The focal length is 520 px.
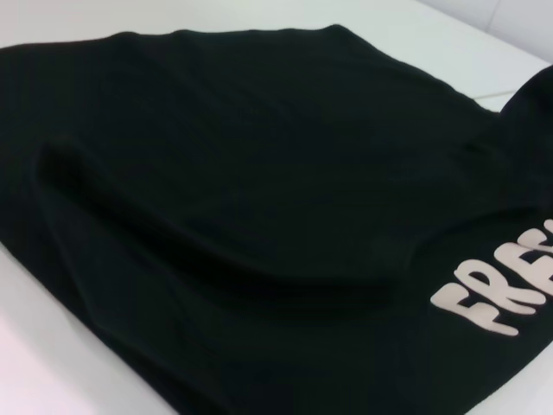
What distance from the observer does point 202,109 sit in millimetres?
431

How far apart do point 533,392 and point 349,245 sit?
0.121 metres

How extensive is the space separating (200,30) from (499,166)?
347 mm

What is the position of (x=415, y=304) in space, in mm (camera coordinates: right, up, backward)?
(79, -51, -288)

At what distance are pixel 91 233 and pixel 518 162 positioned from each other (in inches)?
14.13

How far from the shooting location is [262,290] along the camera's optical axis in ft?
0.897

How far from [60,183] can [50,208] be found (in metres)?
0.026

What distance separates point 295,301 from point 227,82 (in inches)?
10.78

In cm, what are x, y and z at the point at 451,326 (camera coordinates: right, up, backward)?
(9.5, -6.1, -27.9)

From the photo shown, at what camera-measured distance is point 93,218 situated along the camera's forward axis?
0.950 feet

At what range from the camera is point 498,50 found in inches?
31.78

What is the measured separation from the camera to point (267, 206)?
0.339 m

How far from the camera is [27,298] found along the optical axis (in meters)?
0.243

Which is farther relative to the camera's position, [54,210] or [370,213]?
[370,213]

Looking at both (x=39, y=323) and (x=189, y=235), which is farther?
(x=189, y=235)

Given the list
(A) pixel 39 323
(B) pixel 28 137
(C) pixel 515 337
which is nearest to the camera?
(A) pixel 39 323

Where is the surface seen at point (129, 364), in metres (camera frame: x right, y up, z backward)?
(-0.060, -0.066, -0.226)

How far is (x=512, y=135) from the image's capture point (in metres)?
0.471

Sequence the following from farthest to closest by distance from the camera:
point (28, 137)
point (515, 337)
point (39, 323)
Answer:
point (28, 137), point (515, 337), point (39, 323)

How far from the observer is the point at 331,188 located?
37.2cm

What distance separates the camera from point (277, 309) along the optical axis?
266mm

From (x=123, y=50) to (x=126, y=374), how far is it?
1.164 ft
